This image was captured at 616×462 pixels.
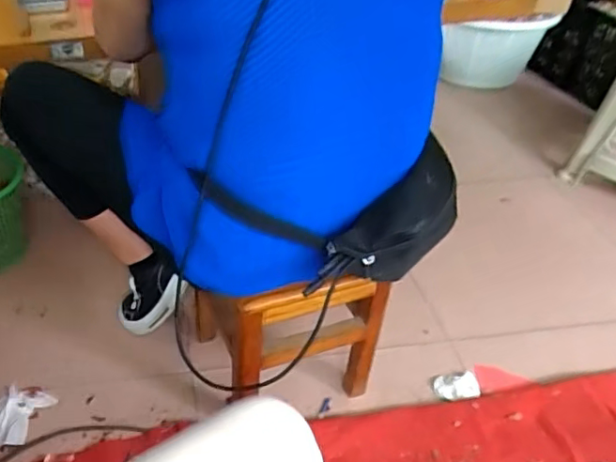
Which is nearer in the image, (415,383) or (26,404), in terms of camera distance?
(26,404)

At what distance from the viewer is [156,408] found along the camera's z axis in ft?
3.16

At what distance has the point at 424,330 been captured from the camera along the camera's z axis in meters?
1.16

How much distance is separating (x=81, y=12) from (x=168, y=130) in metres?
0.56

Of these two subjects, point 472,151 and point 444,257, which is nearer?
point 444,257

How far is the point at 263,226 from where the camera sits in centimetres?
69.2

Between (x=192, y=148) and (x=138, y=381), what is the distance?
1.753 ft

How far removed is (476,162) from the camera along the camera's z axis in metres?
1.62

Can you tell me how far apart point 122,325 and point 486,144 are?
1.11m

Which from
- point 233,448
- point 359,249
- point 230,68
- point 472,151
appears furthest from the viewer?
point 472,151

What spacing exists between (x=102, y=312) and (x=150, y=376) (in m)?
0.20

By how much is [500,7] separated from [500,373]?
29.35 inches

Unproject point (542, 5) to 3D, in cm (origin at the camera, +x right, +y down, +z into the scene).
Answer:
(66.5, -65.6, 184.0)

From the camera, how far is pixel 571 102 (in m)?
1.96

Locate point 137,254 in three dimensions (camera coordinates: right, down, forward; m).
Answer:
(-0.299, 0.042, 0.967)

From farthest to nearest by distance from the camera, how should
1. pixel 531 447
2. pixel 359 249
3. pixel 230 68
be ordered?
pixel 531 447, pixel 359 249, pixel 230 68

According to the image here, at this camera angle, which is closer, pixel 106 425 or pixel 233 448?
pixel 233 448

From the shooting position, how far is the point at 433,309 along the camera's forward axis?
120.7cm

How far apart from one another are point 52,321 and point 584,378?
1015 mm

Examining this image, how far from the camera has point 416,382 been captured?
3.554ft

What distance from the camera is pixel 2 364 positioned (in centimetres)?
103.3

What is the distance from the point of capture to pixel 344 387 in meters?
1.04

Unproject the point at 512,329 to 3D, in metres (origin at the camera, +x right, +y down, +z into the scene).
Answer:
(0.392, 0.196, 1.207)
